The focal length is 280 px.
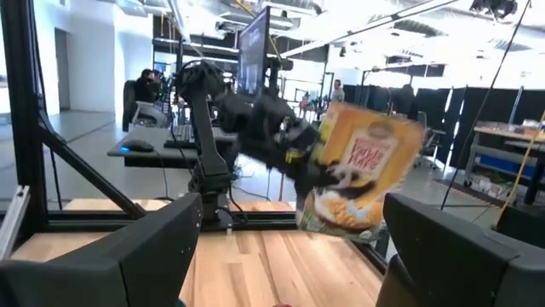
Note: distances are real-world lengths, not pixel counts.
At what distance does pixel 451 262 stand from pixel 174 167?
1088mm

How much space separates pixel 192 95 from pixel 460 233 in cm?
65.0

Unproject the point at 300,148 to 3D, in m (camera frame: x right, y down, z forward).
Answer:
(0.045, -0.011, 0.447)

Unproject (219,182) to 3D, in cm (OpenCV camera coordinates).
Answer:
(-12.7, 6.3, 66.1)

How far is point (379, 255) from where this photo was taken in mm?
628

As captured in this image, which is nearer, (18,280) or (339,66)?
(18,280)

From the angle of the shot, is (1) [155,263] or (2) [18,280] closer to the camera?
(2) [18,280]

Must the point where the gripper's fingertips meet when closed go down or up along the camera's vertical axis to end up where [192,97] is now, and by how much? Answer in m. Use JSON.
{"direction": "up", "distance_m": 0.156}

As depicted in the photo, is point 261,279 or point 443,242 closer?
point 443,242

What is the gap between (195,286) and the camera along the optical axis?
0.490m

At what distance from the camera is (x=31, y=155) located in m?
0.545

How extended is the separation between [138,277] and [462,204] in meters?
4.283

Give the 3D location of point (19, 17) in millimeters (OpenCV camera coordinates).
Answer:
(-447, -244, 484)

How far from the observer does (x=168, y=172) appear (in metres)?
1.089

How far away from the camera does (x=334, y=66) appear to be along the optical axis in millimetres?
4832

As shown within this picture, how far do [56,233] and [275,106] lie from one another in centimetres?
55.0

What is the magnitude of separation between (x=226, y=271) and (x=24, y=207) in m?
0.421

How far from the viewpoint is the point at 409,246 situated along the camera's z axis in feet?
0.296

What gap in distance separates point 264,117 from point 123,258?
1.330 ft

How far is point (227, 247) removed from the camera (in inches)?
24.33

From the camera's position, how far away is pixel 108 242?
64mm

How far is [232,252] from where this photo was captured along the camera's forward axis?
0.602 m

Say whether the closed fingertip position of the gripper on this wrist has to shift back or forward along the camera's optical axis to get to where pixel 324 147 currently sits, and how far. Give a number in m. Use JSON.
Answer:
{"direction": "forward", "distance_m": 0.307}

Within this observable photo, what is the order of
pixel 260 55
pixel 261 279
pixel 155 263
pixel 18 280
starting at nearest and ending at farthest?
pixel 18 280, pixel 155 263, pixel 261 279, pixel 260 55

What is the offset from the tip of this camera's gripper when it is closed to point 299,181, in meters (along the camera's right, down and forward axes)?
(0.033, 0.022, 0.330)

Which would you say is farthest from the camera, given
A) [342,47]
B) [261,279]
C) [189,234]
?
[342,47]

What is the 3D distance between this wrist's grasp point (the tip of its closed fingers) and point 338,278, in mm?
518
